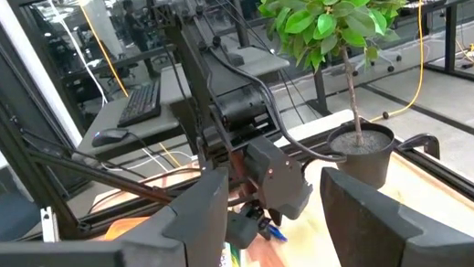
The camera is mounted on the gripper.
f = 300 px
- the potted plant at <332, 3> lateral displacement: right by 3.7 in
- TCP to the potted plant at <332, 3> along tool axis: 12.4 in
